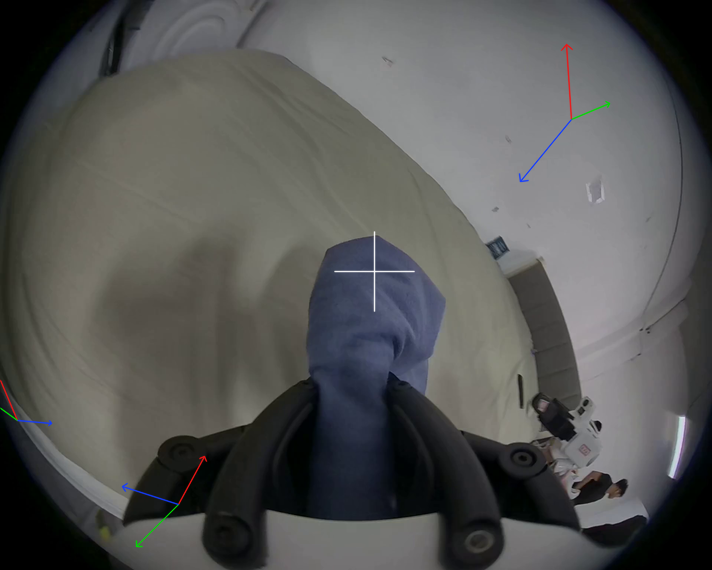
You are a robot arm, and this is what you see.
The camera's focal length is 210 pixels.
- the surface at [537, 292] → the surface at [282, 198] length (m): 1.589
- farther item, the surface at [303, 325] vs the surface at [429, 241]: surface at [429, 241]
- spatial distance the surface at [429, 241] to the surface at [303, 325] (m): 0.366
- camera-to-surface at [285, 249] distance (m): 0.201
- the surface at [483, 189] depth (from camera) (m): 0.947
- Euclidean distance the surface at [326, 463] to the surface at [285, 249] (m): 0.183
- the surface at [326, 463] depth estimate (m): 0.065
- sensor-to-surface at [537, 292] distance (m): 1.092
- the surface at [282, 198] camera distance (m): 0.222
